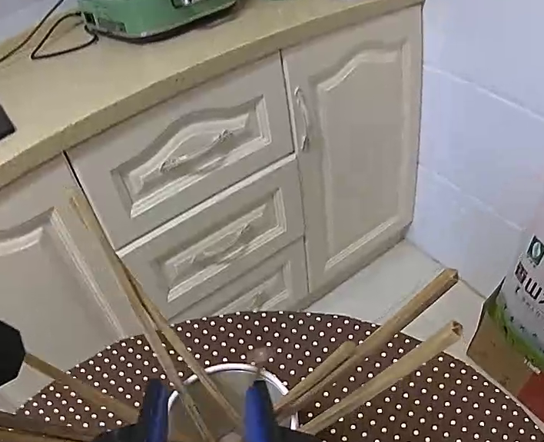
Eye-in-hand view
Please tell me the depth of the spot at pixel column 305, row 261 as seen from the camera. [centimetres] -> I'd say 116.7 cm.
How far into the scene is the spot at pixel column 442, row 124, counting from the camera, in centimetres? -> 111.4 cm, roughly.
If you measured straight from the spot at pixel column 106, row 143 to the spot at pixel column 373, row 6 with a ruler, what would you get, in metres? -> roughly 0.593 m
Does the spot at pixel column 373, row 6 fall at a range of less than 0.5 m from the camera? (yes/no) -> No.
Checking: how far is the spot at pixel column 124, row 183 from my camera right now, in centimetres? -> Roughly 73.7 cm.
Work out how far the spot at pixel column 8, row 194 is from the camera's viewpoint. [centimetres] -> Its depth is about 60.9 cm.
